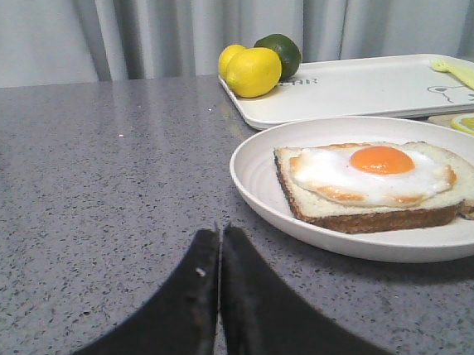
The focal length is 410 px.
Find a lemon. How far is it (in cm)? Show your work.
Location: (253, 70)
Edges: (226, 72), (280, 72)
Size in the image = 280 − 226 = 54 px
Actual size ≈ 7.1 cm
Depth = focal length × actual size / size in the image = 410 × 7.1 / 54 = 53.9 cm
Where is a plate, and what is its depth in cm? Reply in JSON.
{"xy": [392, 247], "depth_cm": 19.9}
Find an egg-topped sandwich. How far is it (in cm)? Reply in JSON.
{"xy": [374, 186], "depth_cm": 26.1}
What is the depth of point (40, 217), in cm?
29.5
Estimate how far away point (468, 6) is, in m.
0.71
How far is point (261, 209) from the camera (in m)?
0.24
